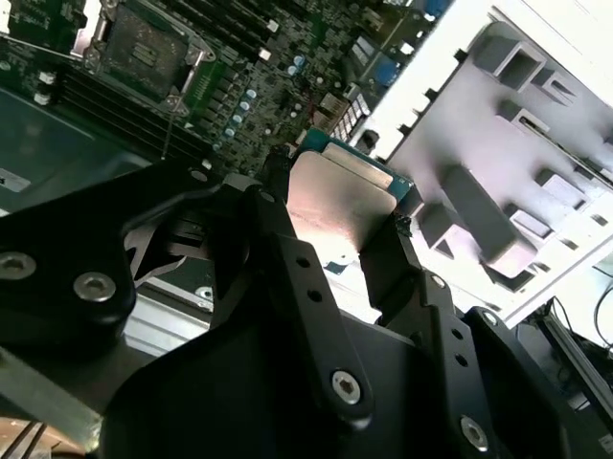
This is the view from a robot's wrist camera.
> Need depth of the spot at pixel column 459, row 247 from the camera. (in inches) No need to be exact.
Close to 17 in.
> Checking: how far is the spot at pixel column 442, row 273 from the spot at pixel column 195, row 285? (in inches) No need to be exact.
Straight line: 12 in.
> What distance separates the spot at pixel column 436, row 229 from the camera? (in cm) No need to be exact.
It's roughly 40 cm from the lens.
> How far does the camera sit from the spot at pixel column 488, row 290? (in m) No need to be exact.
Roughly 0.48 m.
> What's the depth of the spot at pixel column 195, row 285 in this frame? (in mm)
Roughly 266 mm from the viewpoint.
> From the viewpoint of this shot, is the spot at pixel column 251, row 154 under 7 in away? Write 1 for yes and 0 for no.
0
